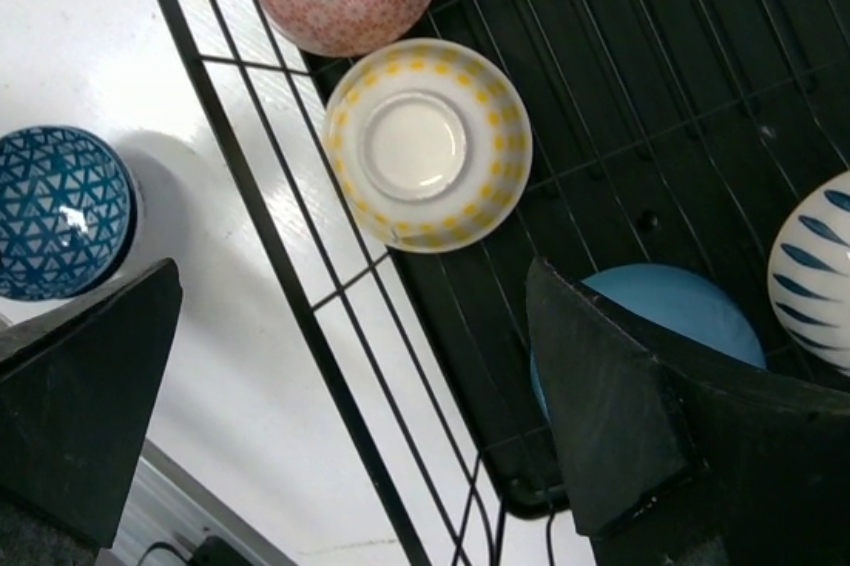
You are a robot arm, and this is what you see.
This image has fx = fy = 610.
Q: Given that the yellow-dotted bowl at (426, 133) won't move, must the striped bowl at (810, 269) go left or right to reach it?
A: Left.
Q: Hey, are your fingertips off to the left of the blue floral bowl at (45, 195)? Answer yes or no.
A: No.
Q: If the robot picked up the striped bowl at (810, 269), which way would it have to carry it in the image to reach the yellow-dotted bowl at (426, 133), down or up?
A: Up.
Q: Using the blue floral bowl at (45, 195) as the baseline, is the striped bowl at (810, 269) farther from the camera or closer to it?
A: Closer.
